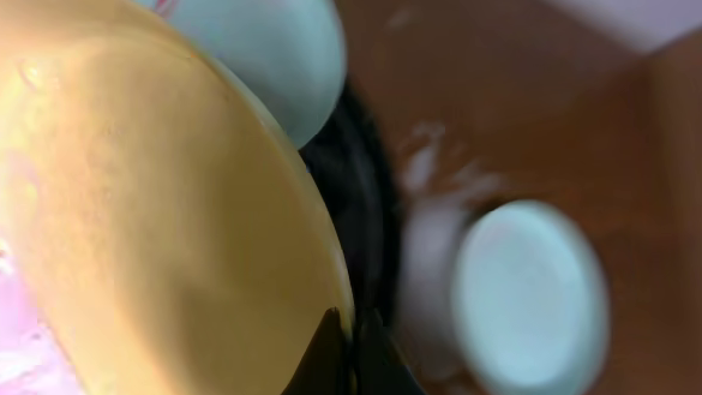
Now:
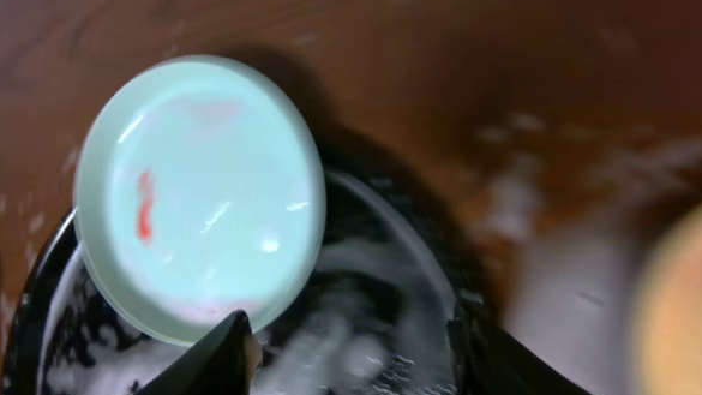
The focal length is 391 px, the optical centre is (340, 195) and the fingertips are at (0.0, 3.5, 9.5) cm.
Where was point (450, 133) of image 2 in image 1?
[399, 118]
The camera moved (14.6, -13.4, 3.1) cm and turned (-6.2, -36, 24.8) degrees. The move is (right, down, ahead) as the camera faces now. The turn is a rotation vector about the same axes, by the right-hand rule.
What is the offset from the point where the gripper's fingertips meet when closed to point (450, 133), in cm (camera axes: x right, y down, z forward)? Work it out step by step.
Same point in image 1: (399, 118)
Lens distortion: small
Without the rotation = (399, 118) rotated by (6.2, 36, -24.8) degrees = (649, -53)
Parallax in x = 649 − 450 = 199 px
Pixels from centre = 649 − 340 = 309 px
Depth = (focal length × move right − pixels from centre × move ahead) / parallax = (391 × 14.6 − 309 × 3.1) / 199 = (5708.6 − 957.9) / 199 = 4750.7 / 199 = 23.9 cm
Right of the camera = (x − centre x) × depth / focal length = (450 − 340) × 23.9 / 391 = 6.7 cm
Down from the camera = (y − centre y) × depth / focal length = (133 − 195) × 23.9 / 391 = -3.8 cm
Offset = (right, down, depth) − fingertips = (6.7, -3.8, 23.9) − (0.0, 3.5, 9.5) = (6.7, -7.3, 14.4) cm
Between the fingers? no
